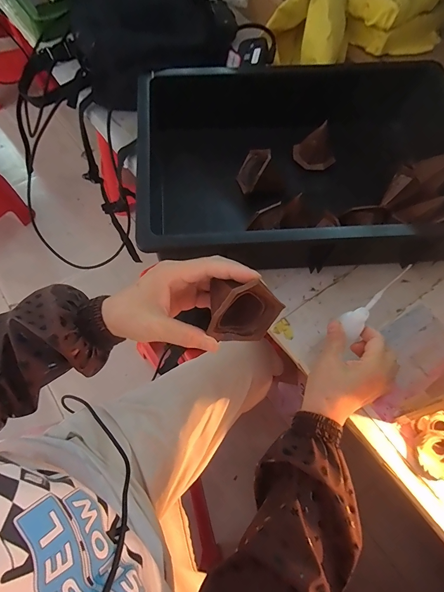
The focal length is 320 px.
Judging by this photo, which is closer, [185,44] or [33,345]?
[33,345]

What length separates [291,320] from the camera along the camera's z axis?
0.429m

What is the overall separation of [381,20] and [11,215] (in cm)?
129.5

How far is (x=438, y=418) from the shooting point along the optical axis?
14.29 inches

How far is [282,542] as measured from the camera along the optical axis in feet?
0.890

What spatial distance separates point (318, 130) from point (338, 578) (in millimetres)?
550

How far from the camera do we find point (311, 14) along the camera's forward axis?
0.562 metres

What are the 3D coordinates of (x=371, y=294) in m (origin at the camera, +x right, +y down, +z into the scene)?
(0.201, 0.003, 0.456)

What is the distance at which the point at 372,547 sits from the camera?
86.6 centimetres

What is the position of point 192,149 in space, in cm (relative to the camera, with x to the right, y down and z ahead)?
(-5.6, -25.5, 60.3)

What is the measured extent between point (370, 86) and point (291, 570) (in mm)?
642

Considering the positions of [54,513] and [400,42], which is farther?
[400,42]

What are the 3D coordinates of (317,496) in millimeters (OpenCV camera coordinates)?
(88, 190, 294)

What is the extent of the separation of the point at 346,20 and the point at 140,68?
1.196ft

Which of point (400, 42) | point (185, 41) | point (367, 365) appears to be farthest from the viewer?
point (400, 42)

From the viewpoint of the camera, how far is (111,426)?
42.5 cm

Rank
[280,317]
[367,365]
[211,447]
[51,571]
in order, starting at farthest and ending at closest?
[211,447] → [280,317] → [367,365] → [51,571]

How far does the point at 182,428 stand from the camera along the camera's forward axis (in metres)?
0.443

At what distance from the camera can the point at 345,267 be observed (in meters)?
0.469

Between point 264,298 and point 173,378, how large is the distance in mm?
259

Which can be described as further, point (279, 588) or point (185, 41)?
point (185, 41)

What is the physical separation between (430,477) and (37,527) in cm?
37.8

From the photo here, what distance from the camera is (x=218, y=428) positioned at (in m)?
0.478
